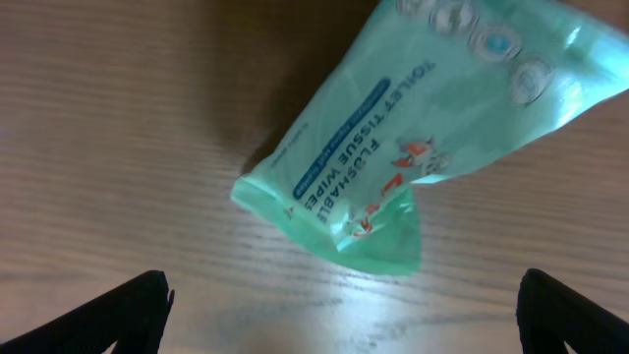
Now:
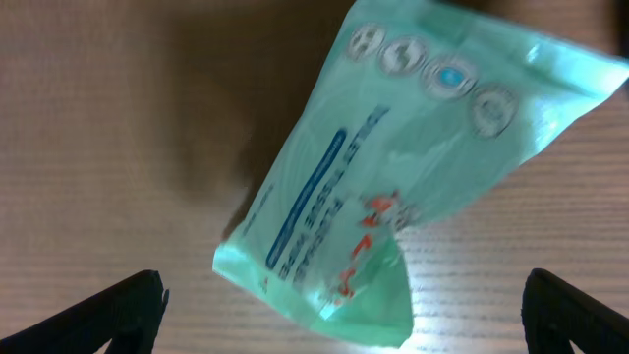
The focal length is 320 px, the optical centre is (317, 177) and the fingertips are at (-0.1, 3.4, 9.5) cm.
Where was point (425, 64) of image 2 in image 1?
[474, 28]
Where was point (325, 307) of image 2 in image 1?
[345, 238]
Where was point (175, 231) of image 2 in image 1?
[196, 159]
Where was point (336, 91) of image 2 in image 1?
[384, 42]
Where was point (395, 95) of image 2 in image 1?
[442, 53]
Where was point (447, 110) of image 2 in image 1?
[490, 73]
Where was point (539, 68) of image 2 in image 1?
[576, 49]
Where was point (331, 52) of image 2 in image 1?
[380, 5]
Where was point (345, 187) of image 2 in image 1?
[383, 130]
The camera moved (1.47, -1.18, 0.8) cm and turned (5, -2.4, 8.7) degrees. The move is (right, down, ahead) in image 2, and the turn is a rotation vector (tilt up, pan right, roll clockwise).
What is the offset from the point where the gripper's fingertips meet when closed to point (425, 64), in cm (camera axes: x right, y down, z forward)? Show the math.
Same point in image 1: (474, 28)
Lens distortion: small
Corrected for the turn = (474, 28) rotated by (-5, 2.4, -8.7) degrees = (462, 36)
Disparity in x = 462 - 425 = 37 px
Pixels from centre = 462 - 317 = 145 px
Depth = (focal length * move right - pixels from centre * move ahead) / disparity = (320 * 1.47 - 145 * 0.8) / 37 = (470.4 - 116) / 37 = 354.4 / 37 = 9.6 cm
Right of the camera = (x - centre x) * depth / focal length = (425 - 317) * 9.6 / 320 = 3.2 cm
Down from the camera = (y - centre y) * depth / focal length = (64 - 177) * 9.6 / 320 = -3.4 cm
Offset = (right, down, depth) - fingertips = (3.2, -3.4, 9.6) - (-0.1, 3.4, 9.5) = (3.3, -6.8, 0.1) cm
Is that point where the fingertips would close? no
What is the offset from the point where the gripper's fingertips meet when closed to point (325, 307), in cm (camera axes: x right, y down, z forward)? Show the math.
Same point in image 1: (345, 238)
Lens distortion: small
Corrected for the turn = (345, 238) rotated by (-5, 2.4, -8.7) degrees = (371, 262)
Disparity in x = 371 - 325 = 46 px
Pixels from centre = 371 - 317 = 54 px
Depth = (focal length * move right - pixels from centre * move ahead) / disparity = (320 * 1.47 - 54 * 0.8) / 46 = (470.4 - 43.2) / 46 = 427.2 / 46 = 9.3 cm
Right of the camera = (x - centre x) * depth / focal length = (325 - 317) * 9.3 / 320 = 0.2 cm
Down from the camera = (y - centre y) * depth / focal length = (307 - 177) * 9.3 / 320 = 3.8 cm
Offset = (right, down, depth) - fingertips = (0.2, 3.8, 9.3) - (-0.1, 3.4, 9.5) = (0.3, 0.4, -0.2) cm
Is that point where the fingertips would close? yes
